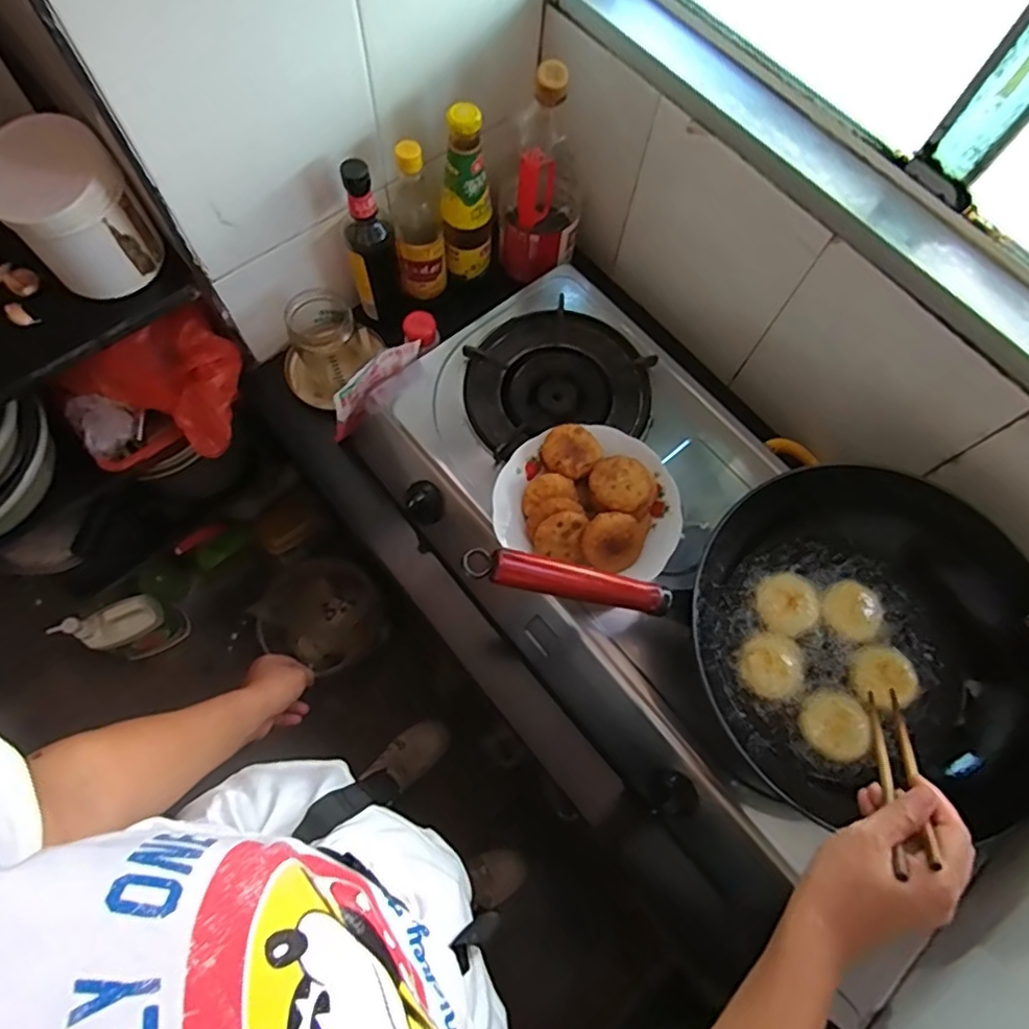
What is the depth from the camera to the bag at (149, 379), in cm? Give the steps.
Edge pixels: (93, 456), (239, 383)
True size across the view ≈ 20.8 cm
Size in pixels = √((239 - 93)² + (456 - 383)²) = 163 px
Focal length ≈ 610 px
Distance = focal length × true size / size in pixels = 610 × 20.8 / 163 = 77.8 cm
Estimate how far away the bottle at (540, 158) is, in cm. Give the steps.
Edge pixels: (540, 62), (539, 277)
True size across the view ≈ 26.9 cm
Size in pixels = √((540 - 539)² + (277 - 62)²) = 215 px
Distance = focal length × true size / size in pixels = 610 × 26.9 / 215 = 76.3 cm
